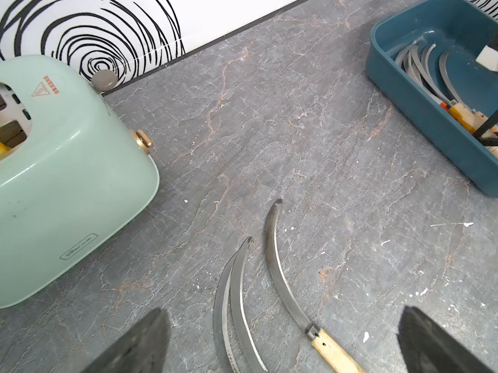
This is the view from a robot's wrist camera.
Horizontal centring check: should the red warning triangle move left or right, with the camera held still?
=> right
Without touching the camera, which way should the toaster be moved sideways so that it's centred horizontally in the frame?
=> right
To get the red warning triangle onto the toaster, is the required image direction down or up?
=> down
